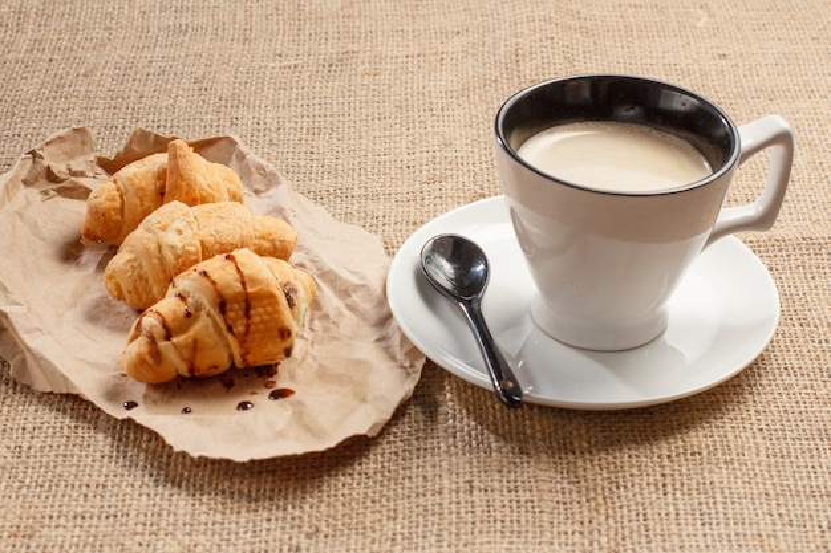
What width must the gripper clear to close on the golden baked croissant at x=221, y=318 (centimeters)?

4.1

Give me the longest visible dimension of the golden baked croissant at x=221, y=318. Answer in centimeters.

7.6

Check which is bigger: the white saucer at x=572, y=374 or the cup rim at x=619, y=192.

white saucer

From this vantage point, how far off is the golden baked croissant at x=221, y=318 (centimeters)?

57.1

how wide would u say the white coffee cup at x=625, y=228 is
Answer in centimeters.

8.8

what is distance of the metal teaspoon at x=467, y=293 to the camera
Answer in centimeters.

60.9

